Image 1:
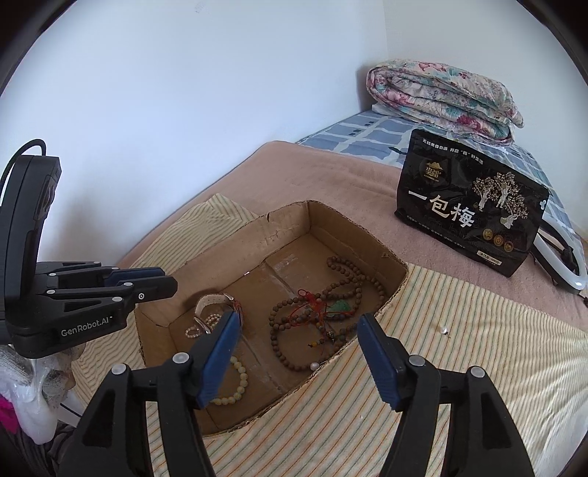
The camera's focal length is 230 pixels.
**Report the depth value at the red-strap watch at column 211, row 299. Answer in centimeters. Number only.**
25.8

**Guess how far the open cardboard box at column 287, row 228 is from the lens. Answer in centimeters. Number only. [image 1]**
30.6

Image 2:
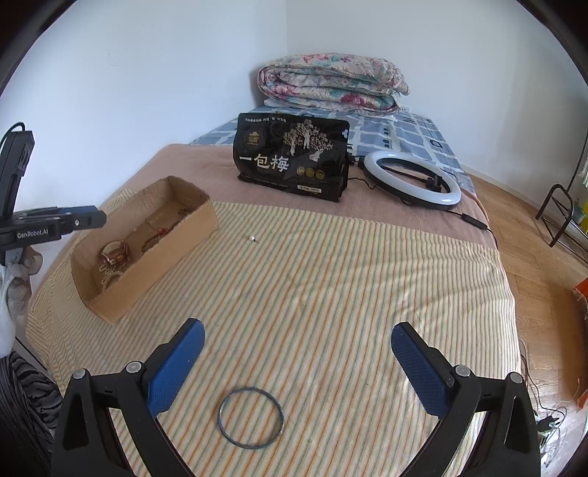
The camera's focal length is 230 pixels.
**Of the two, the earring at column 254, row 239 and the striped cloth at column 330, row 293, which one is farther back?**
earring

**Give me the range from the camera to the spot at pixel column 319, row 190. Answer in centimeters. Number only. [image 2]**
40.9

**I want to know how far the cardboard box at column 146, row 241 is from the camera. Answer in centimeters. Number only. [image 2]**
34.1

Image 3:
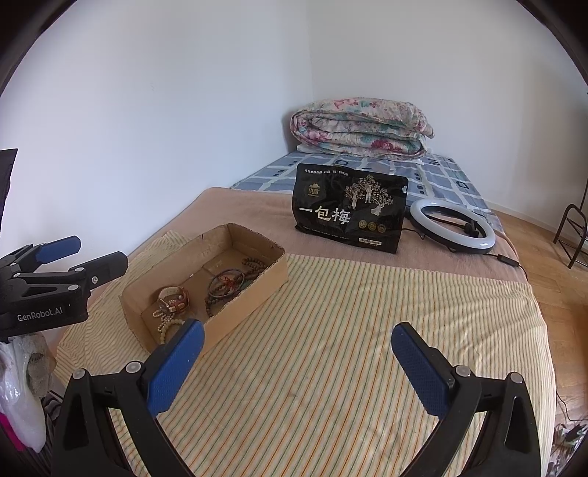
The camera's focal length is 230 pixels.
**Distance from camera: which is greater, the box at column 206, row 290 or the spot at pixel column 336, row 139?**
spot at pixel column 336, row 139

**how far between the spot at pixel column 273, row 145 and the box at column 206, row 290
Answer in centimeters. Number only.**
93.5

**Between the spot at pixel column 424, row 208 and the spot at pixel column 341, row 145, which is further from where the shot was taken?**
spot at pixel column 341, row 145

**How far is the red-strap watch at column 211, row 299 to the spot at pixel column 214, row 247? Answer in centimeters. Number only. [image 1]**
6.4

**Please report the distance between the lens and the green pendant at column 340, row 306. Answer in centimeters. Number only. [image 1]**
24.0

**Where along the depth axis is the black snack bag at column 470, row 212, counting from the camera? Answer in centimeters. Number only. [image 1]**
25.3

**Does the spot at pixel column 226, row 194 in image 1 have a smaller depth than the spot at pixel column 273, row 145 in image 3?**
yes

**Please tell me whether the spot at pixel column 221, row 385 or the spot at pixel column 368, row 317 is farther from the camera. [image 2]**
spot at pixel column 368, row 317

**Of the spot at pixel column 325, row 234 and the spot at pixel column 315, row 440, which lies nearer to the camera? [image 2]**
spot at pixel column 315, row 440

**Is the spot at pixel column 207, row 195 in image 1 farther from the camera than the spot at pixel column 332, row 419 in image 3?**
yes

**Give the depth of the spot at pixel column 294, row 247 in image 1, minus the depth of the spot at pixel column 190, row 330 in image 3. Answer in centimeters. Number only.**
22.0

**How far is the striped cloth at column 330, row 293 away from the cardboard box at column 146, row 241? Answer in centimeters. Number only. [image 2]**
32.4

